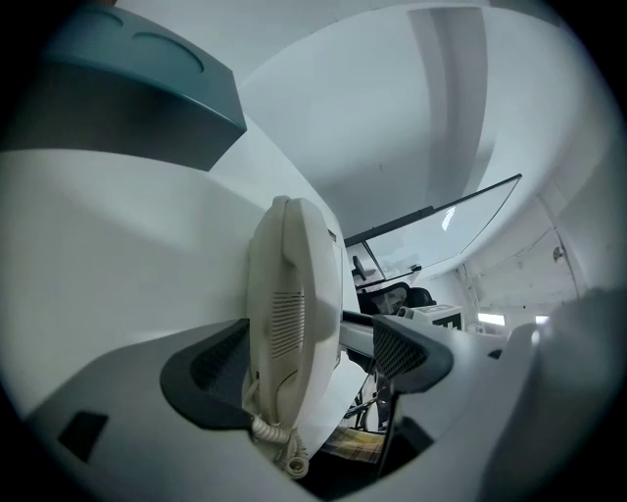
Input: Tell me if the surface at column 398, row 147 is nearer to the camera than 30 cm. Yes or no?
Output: No
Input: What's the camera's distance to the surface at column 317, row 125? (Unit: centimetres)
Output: 43.8
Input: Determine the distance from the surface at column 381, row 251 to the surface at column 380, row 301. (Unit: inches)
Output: 21.6
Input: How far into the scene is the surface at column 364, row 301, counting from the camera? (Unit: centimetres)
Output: 115.0
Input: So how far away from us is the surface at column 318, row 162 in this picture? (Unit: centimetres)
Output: 57.7
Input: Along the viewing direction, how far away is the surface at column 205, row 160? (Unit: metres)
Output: 0.121
